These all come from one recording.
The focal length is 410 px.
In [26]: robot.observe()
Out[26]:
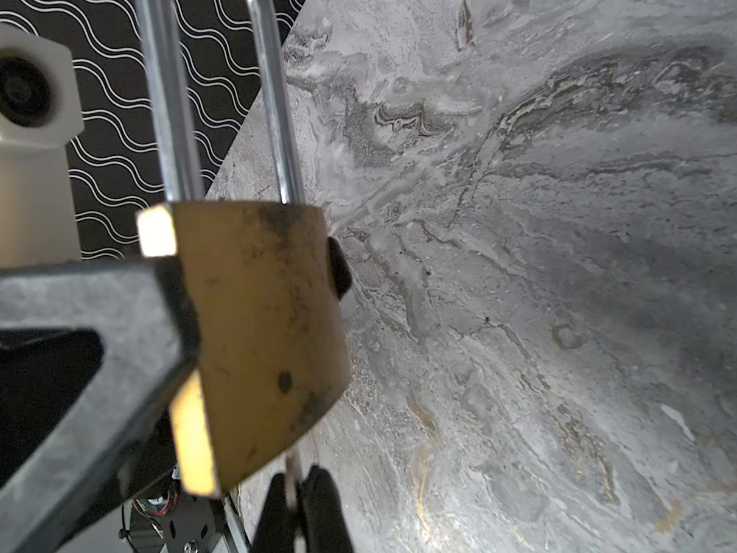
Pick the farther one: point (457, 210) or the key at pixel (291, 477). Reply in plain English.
Given point (457, 210) and the key at pixel (291, 477), the farther one from the lens is point (457, 210).
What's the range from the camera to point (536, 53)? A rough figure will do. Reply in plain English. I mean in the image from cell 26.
The camera is separated from point (536, 53) by 288 millimeters.
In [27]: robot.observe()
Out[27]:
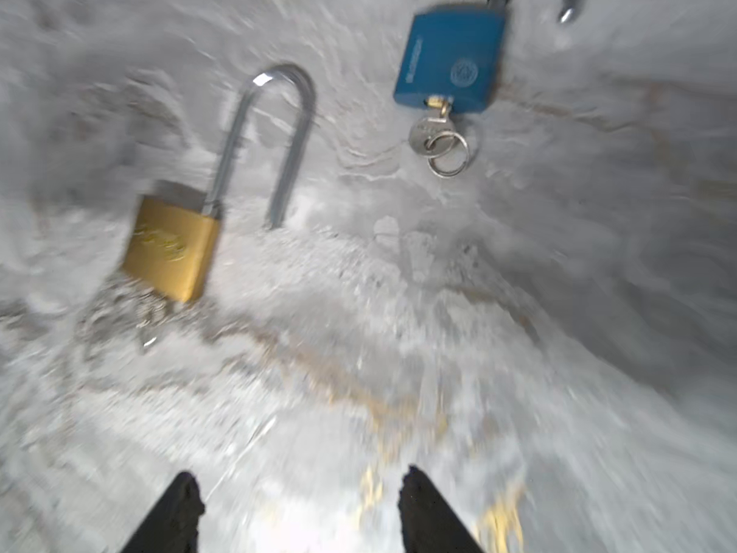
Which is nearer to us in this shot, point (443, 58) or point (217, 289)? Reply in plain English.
Out of point (443, 58) and point (217, 289), closest to the camera is point (443, 58).
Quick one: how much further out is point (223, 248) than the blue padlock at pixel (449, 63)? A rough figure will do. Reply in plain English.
From the camera, point (223, 248) is more distant than the blue padlock at pixel (449, 63) by 44 millimeters.
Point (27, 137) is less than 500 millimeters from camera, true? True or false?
true
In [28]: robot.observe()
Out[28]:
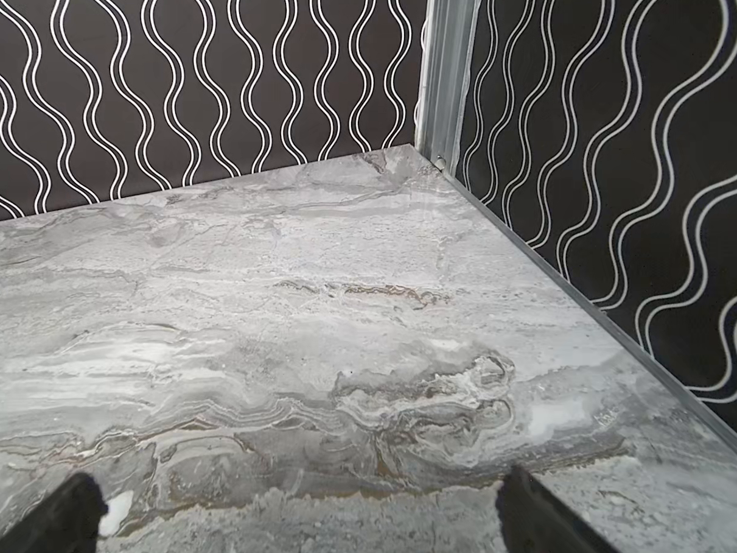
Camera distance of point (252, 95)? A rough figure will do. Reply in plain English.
From the viewpoint of this photo, point (252, 95) is 421 millimeters away.
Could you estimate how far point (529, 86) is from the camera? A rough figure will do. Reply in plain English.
Along the camera's viewing axis, point (529, 86) is 380 millimeters out.
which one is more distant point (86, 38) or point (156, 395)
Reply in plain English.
Checking point (86, 38) against point (156, 395), the farther from the camera turns out to be point (86, 38).
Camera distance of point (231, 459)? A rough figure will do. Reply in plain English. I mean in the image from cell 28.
The depth of point (231, 459) is 204 millimeters.
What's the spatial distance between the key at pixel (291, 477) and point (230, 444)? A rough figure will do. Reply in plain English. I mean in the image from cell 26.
distance from the key at pixel (291, 477) to point (230, 444) is roughly 34 millimeters
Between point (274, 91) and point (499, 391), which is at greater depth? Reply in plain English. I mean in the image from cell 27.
Measured from the camera, the farther of point (274, 91) and point (499, 391) is point (274, 91).
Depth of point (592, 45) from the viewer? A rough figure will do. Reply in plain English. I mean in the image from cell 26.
Measured from the camera, point (592, 45) is 267 millimeters away.
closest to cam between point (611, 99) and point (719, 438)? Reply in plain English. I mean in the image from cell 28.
For point (611, 99) versus point (719, 438), closer to the camera is point (719, 438).
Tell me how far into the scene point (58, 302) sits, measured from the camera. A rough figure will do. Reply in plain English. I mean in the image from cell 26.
The photo places point (58, 302) at a depth of 58 millimeters.
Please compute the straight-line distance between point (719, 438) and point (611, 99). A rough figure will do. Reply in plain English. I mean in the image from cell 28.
Straight-line distance, point (719, 438) to point (611, 99): 202 millimeters.
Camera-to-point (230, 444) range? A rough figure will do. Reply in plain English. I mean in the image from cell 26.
The range from the camera to point (230, 444) is 63 millimeters.
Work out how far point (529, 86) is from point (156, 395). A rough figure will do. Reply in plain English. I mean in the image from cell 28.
Between point (529, 86) and point (156, 395), the distance is 376 millimeters.
